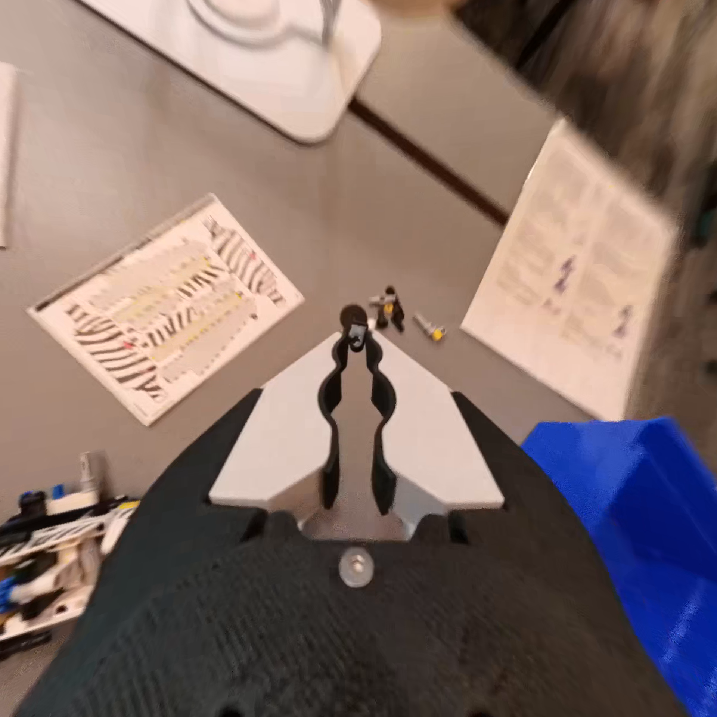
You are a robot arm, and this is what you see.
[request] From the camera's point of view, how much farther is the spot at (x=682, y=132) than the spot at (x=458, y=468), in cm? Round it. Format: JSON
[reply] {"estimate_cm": 156}
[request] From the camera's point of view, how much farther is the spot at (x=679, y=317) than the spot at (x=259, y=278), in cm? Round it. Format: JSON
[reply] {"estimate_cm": 125}
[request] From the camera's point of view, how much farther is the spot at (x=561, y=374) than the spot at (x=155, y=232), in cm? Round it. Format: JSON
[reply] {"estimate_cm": 10}
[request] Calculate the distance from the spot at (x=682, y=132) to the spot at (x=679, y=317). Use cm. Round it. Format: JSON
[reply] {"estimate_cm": 105}
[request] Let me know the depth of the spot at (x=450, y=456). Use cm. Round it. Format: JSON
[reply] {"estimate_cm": 7}
